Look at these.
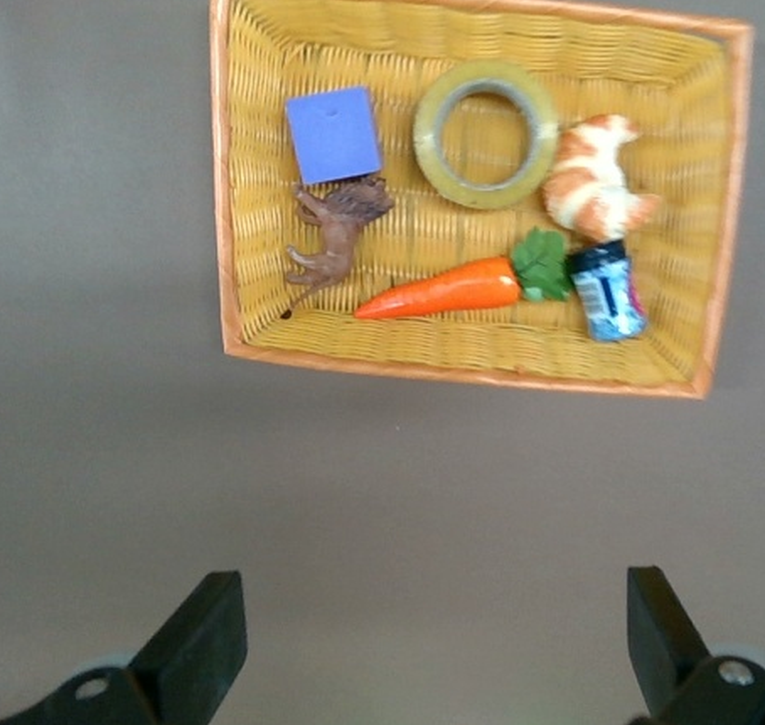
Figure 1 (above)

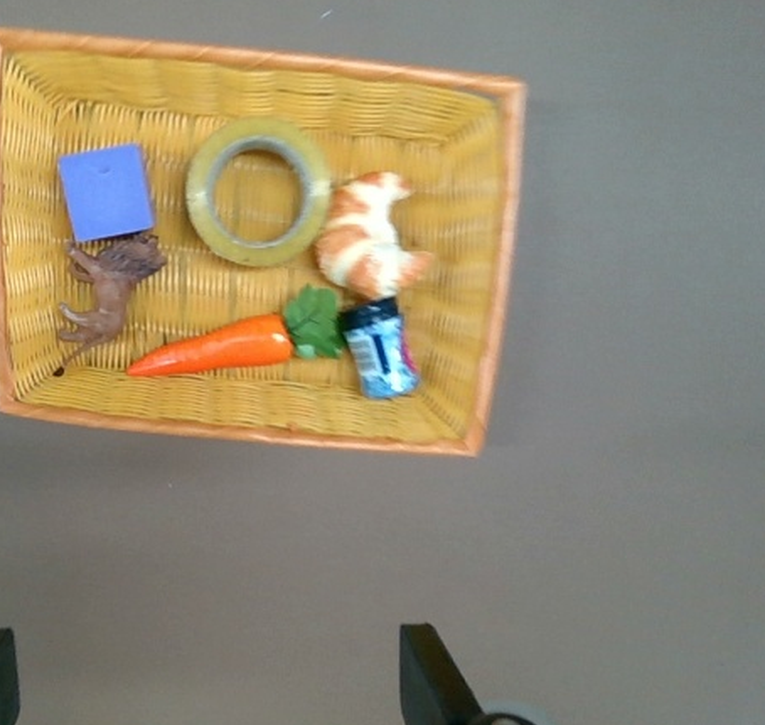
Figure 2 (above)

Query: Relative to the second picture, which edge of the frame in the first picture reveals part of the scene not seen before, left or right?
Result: Left
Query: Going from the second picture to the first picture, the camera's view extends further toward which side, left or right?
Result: Left
